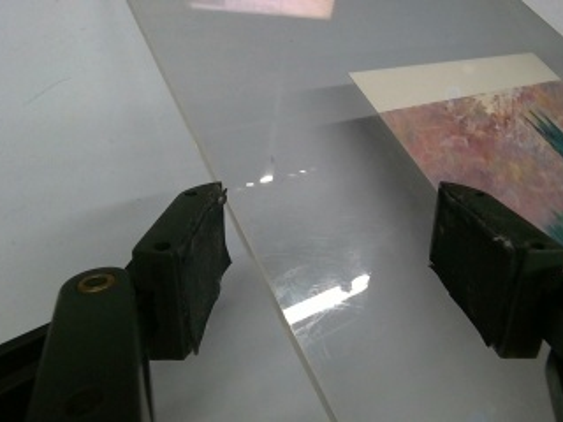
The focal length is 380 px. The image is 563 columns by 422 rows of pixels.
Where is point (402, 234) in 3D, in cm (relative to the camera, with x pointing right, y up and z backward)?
(5.0, -1.0, -15.4)

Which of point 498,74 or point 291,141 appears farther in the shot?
point 498,74

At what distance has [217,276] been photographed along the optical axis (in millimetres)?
94

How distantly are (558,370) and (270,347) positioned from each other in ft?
0.257

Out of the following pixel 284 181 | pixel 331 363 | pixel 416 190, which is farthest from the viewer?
pixel 416 190

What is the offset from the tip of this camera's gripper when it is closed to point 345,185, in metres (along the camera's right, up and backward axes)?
(0.010, 0.012, -0.044)

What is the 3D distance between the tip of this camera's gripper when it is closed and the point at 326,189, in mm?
42

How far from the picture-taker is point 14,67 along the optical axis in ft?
0.425

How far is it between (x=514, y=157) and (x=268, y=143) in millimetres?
97

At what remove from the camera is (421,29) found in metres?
0.218

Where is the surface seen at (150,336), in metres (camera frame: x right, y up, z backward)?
(-0.025, -0.024, -0.076)

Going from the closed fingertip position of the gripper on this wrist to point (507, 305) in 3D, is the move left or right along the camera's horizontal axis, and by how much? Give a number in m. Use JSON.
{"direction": "right", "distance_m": 0.028}

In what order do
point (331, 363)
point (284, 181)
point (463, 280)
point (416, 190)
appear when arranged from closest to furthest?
point (463, 280) → point (331, 363) → point (284, 181) → point (416, 190)

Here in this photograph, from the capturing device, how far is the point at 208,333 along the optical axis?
0.117m

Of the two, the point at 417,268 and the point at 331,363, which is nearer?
the point at 331,363

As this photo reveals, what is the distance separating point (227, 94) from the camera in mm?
154

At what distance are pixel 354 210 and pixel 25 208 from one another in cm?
11.0

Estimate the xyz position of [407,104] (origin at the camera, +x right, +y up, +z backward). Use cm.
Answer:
(4.9, 4.1, -14.4)

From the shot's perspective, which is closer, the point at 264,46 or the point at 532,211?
the point at 532,211

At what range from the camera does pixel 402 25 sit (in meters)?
0.213

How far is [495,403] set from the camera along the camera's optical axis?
0.138 metres

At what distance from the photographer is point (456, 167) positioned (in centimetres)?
13.1

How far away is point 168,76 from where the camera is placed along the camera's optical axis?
0.484 ft

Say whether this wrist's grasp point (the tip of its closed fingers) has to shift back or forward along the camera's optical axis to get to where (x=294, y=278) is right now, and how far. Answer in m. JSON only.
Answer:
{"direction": "forward", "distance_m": 0.021}

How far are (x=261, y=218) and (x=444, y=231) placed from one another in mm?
65
